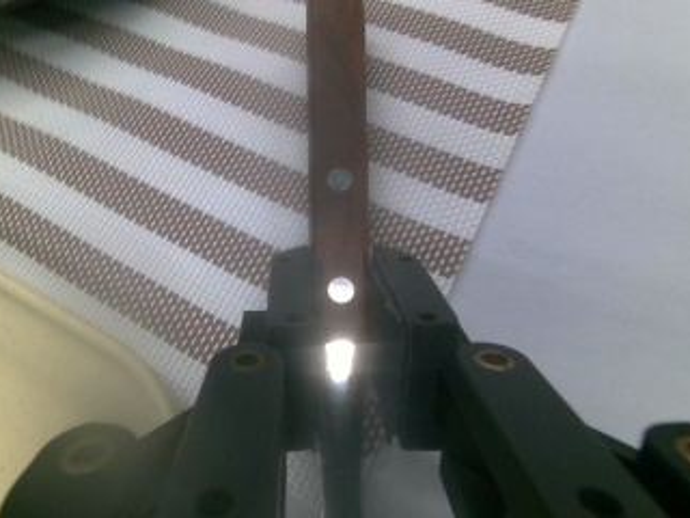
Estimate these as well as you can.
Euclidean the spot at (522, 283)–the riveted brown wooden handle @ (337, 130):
0.058 metres
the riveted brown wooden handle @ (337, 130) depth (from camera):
0.095 metres
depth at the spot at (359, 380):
0.084 metres
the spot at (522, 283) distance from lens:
0.116 metres
